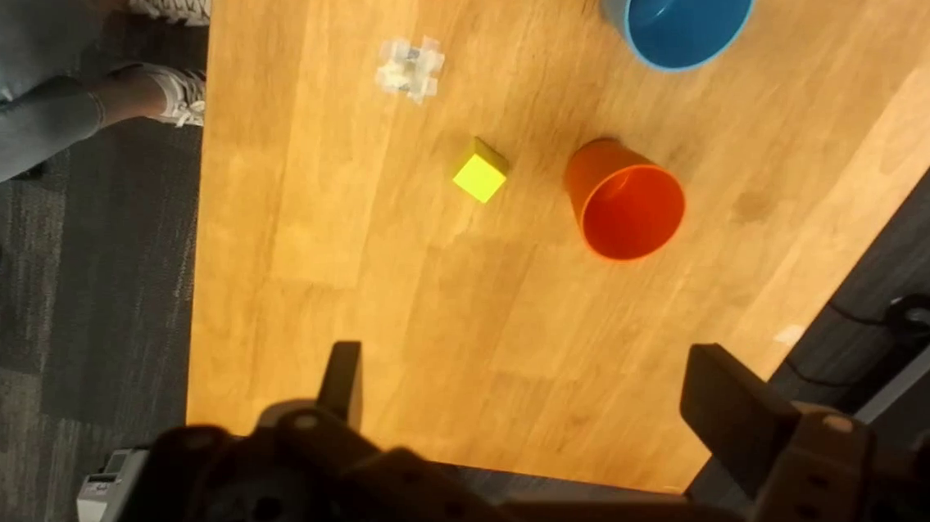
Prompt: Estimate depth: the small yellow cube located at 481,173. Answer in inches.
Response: 18.5 in

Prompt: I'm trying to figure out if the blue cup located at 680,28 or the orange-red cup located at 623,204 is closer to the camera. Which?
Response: The blue cup

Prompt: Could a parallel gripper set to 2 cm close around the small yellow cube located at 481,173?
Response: No

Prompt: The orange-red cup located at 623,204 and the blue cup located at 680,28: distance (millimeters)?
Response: 139 mm

